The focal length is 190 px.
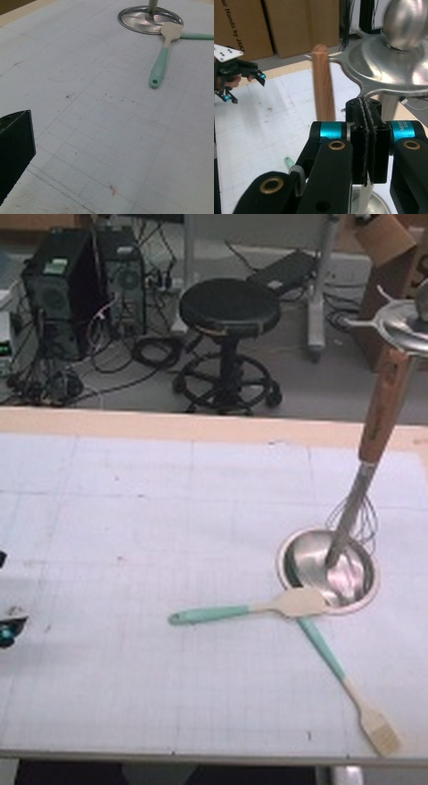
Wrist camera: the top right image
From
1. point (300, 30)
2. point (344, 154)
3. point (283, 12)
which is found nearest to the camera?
point (344, 154)

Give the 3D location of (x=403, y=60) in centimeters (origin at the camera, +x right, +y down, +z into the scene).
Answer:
(5.3, -3.0, 12.0)

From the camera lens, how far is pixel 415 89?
105 millimetres

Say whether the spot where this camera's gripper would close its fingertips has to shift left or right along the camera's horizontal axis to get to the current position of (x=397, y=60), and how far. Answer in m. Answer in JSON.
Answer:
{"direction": "right", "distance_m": 0.028}

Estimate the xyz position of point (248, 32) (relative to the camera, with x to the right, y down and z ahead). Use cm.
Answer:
(-70.0, -72.5, 195.9)

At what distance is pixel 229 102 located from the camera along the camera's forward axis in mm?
711

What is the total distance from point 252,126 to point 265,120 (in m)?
0.039

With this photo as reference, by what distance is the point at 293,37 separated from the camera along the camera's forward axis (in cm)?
205.4

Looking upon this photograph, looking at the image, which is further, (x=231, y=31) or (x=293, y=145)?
(x=231, y=31)

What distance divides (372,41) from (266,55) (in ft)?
7.186

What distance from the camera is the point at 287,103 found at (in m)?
0.685

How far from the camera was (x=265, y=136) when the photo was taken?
0.590 metres

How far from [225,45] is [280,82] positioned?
4.819 feet

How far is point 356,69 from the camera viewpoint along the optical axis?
0.404ft

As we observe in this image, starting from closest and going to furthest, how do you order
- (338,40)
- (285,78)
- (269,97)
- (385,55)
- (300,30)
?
(385,55), (269,97), (285,78), (300,30), (338,40)

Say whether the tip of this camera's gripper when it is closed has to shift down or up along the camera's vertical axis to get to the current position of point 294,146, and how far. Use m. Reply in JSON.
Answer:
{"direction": "down", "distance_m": 0.105}

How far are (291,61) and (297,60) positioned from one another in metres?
0.072

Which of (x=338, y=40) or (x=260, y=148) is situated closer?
(x=260, y=148)

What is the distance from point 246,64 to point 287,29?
5.067 feet

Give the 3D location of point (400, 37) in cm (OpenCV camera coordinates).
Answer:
(5.0, -4.4, 11.6)

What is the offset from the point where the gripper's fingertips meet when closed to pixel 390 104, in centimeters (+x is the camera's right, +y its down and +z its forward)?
(3.9, -0.8, 4.9)

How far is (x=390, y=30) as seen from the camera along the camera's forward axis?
11.8 cm

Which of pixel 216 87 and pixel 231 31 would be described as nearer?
pixel 216 87

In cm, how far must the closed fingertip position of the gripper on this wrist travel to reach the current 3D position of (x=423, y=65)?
5.4

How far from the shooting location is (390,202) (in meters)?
0.421

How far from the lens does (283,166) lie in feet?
1.688

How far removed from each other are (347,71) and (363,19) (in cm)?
154.1
